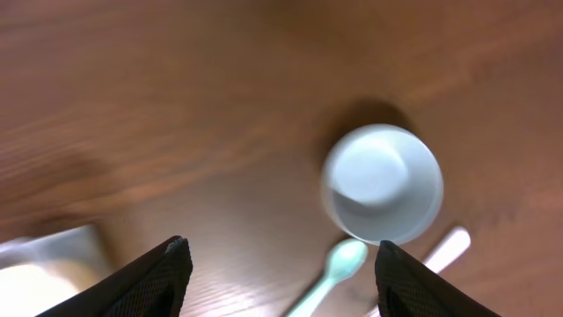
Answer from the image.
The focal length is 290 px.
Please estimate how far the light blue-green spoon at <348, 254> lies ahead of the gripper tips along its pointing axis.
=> About 18.6 centimetres.
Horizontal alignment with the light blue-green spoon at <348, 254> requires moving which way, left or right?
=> Right, as far as I can tell.
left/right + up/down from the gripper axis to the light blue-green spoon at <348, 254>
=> You'd move 8.1 centimetres right and 17.0 centimetres down.
